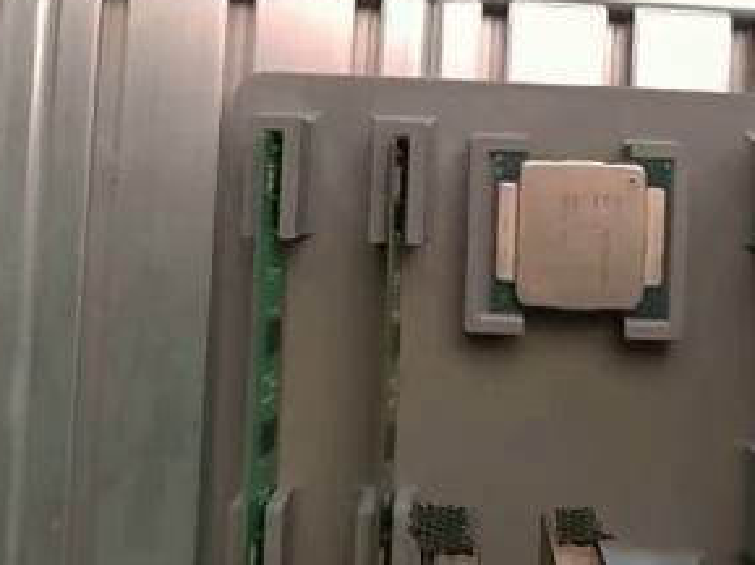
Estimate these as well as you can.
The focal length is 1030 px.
Tell me if the square silver processor chip located at [581, 239] is wider than 1.6 cm.
=> yes
